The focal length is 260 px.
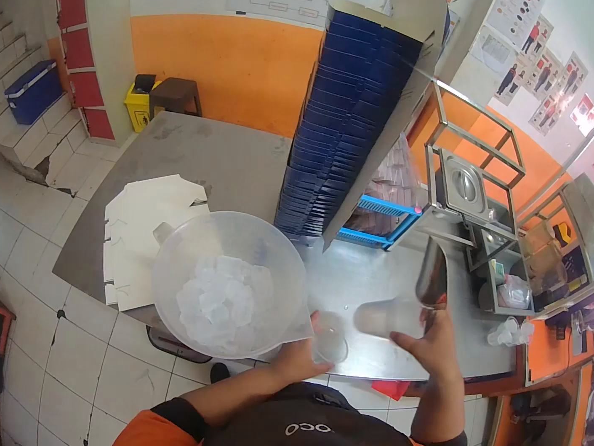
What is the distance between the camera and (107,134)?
145.5 cm

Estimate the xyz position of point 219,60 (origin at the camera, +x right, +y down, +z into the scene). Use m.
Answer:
(-0.510, -1.089, 1.428)

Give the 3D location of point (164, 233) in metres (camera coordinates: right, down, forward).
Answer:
(-0.192, 0.015, 0.342)

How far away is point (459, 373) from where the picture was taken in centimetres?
26.3

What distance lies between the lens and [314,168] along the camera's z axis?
417mm

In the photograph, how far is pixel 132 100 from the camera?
141.7 cm

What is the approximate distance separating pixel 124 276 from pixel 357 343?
1.860ft

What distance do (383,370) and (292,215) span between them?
0.437 m

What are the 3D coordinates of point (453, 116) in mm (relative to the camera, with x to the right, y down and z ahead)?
(1019, -680, 1349)

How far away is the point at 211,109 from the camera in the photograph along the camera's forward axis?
1.715 m

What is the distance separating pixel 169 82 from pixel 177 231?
1767 millimetres

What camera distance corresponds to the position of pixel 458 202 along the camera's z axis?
0.527 meters

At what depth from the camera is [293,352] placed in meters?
0.393

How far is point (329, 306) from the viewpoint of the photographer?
0.588 m

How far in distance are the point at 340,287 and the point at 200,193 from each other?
0.448m

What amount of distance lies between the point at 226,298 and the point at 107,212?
0.467m

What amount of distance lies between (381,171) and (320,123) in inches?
12.85

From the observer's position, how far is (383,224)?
665 millimetres

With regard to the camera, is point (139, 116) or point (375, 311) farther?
point (139, 116)
